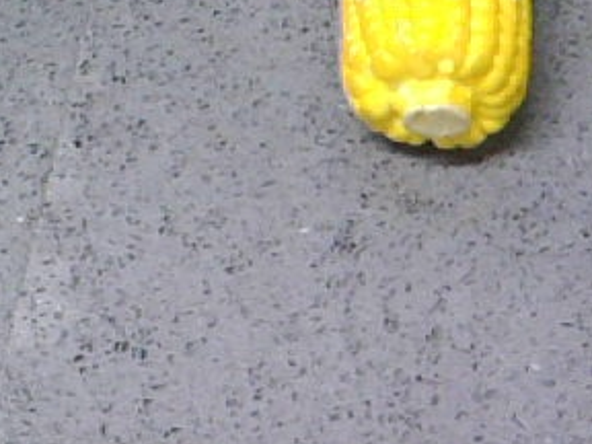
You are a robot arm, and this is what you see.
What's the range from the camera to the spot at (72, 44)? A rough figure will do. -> Approx. 32 cm
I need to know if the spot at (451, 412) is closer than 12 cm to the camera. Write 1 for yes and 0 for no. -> 0
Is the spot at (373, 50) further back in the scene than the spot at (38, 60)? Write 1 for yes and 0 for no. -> 0
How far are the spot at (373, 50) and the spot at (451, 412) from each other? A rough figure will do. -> Approx. 9 cm
